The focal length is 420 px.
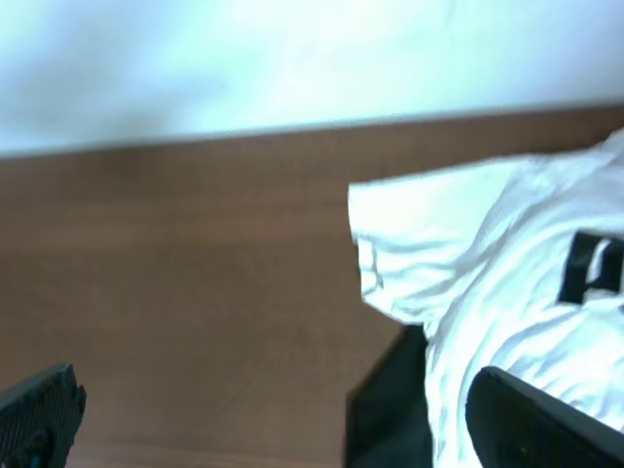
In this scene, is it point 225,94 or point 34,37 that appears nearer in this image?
point 34,37

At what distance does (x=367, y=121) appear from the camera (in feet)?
1.802

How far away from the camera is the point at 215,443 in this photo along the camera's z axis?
1.453 feet

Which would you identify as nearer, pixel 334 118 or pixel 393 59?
pixel 393 59

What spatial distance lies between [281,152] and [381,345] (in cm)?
26.6

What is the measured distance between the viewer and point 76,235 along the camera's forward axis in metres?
0.532

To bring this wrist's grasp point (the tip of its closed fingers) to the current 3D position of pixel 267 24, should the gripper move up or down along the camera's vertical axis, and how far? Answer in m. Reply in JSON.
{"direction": "up", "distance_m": 0.228}

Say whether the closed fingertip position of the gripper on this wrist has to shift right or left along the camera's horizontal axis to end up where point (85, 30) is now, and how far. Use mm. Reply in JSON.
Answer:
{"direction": "left", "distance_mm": 204}

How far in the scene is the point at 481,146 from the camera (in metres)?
0.529

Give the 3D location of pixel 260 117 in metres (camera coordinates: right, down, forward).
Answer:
(-0.066, -0.147, 0.530)

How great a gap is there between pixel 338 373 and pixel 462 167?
0.282 m

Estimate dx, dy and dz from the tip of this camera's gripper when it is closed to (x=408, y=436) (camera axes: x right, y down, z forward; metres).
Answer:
(0.102, 0.163, 0.326)

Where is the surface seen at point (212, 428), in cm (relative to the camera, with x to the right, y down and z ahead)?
(-10.8, 21.1, 44.8)

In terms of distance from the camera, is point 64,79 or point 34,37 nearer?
point 34,37

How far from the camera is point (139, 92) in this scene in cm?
46.8

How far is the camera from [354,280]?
488 millimetres

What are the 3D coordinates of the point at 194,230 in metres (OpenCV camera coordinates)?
(-0.149, -0.004, 0.522)

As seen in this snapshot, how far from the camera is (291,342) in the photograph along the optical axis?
47.1cm

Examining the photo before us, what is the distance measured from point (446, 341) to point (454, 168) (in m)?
0.208

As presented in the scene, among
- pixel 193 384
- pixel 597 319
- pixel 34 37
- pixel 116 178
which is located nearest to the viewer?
pixel 34 37

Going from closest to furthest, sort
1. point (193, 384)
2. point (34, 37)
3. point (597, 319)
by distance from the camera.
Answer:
point (34, 37), point (597, 319), point (193, 384)

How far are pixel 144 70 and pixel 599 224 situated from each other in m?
0.499

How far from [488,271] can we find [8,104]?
583 mm

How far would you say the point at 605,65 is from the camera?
1.547 ft

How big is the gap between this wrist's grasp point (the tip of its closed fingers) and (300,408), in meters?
0.385

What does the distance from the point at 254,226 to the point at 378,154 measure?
0.591ft

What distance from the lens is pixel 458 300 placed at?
45.3 centimetres
